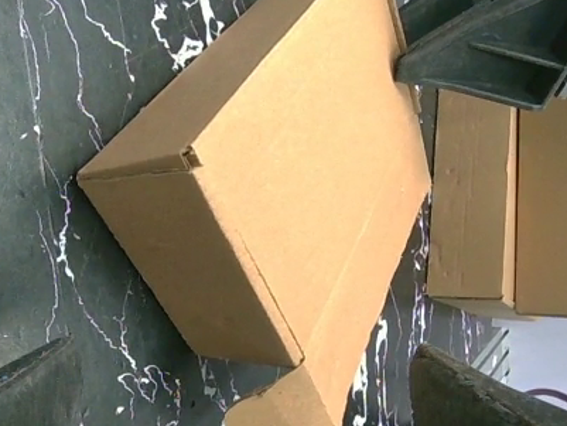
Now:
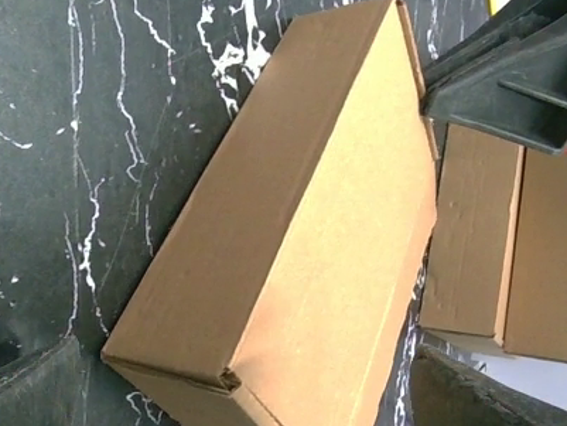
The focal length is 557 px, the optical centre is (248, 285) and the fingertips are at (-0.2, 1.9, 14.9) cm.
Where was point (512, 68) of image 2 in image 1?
[482, 31]
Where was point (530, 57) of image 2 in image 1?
[499, 19]
